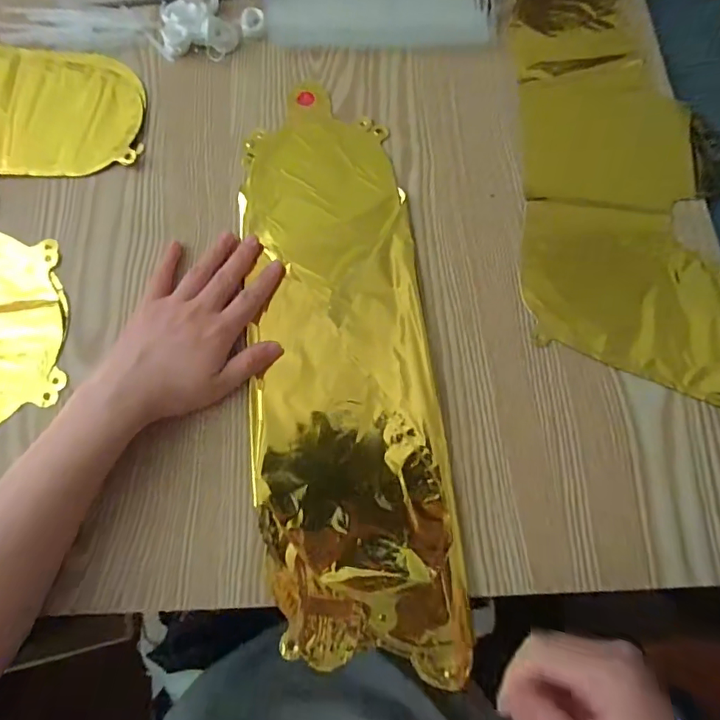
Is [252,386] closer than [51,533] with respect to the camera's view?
No

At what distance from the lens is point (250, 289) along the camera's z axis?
1.084 ft

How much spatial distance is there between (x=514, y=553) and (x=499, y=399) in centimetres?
10.2

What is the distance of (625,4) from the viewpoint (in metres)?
0.43

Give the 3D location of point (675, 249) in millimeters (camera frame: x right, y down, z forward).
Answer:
(257, -94, 392)

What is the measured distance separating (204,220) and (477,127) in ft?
0.82

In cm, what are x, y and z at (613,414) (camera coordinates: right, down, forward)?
(18.3, 3.7, 36.0)

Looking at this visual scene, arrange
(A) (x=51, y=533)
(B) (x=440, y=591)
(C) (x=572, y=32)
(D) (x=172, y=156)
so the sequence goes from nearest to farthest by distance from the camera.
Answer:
(A) (x=51, y=533) < (B) (x=440, y=591) < (D) (x=172, y=156) < (C) (x=572, y=32)

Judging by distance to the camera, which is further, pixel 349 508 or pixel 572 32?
pixel 572 32

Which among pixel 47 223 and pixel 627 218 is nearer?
pixel 47 223

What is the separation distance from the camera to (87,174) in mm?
344

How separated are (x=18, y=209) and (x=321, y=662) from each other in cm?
39.4

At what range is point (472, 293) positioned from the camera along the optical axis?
364 millimetres

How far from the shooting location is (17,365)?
31.4cm

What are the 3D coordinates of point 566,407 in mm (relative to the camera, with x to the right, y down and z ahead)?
(149, 31, 357)

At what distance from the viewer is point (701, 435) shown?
364 mm

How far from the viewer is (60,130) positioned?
1.145 ft

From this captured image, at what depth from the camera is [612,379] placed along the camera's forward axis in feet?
1.20

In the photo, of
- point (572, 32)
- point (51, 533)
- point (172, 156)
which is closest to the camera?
point (51, 533)

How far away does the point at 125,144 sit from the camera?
0.35 meters

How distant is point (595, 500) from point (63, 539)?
34.6cm

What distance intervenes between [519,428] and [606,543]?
0.293 feet

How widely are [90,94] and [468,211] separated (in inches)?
13.48
